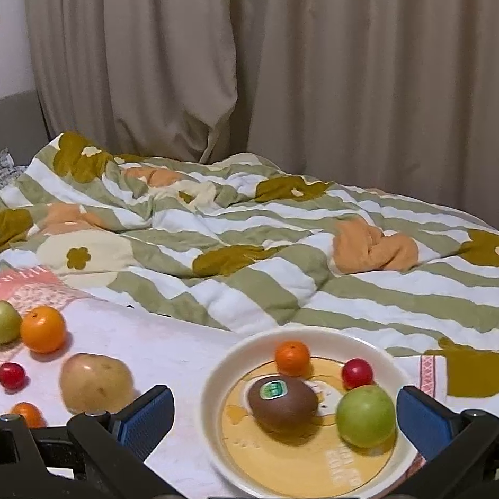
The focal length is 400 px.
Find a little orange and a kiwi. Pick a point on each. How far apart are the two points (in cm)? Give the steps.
Little orange: at (292, 357), depth: about 38.2 cm
Kiwi: at (281, 403), depth: about 31.9 cm
Offset in the image plane: about 3.2 cm
Depth offset = 38.2 - 31.9 = 6.3 cm
Distance = sqrt(offset in the image plane^2 + depth offset^2) = sqrt(3.2^2 + 6.3^2) = 7.1 cm
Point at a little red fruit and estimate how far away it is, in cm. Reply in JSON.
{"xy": [357, 373], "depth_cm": 37.2}
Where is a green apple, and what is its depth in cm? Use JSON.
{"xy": [366, 415], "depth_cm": 31.1}
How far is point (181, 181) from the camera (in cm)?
121.7
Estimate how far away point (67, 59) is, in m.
1.318
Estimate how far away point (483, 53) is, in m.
1.009
